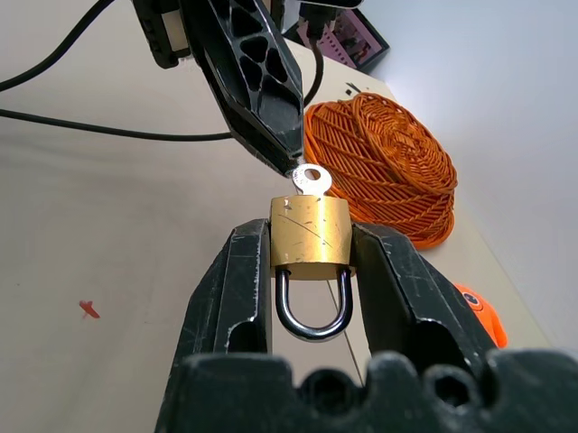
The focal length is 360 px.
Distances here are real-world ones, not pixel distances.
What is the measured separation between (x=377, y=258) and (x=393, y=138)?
1.510ft

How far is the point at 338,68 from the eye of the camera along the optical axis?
775mm

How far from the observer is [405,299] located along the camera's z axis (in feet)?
0.22

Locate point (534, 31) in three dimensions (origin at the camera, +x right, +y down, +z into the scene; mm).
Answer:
(437, -323, 625)

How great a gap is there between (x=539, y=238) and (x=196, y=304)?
65.4 centimetres

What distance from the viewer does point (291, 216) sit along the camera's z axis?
0.333 feet

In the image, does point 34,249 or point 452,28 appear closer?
point 34,249

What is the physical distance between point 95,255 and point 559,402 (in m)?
0.27

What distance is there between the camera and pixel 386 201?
44.4cm

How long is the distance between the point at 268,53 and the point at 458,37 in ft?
2.58

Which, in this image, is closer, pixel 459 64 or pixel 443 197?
pixel 443 197

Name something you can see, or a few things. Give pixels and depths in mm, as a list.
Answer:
- key [312,179]: 116 mm
- brass padlock [312,236]: 97 mm

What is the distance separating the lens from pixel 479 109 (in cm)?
67.9

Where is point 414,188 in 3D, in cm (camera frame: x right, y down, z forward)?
(16.3, -3.3, 45.6)

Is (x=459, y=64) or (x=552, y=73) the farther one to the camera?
(x=459, y=64)

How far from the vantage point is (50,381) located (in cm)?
19.8

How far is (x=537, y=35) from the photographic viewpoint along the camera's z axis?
61.8cm

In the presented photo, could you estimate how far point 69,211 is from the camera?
261 mm
